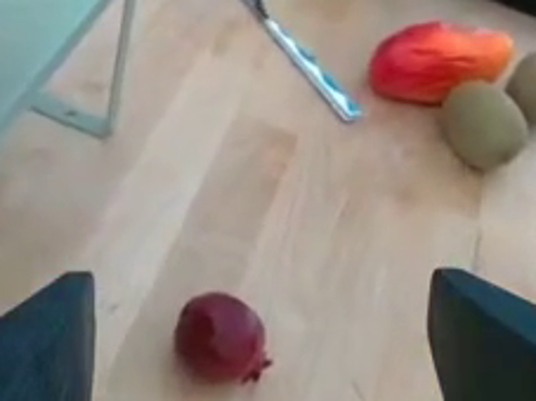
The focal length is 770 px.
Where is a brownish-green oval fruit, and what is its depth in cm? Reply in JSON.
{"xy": [482, 123], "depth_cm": 56.1}
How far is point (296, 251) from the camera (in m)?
0.493
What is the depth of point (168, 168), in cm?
52.0
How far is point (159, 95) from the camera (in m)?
0.563
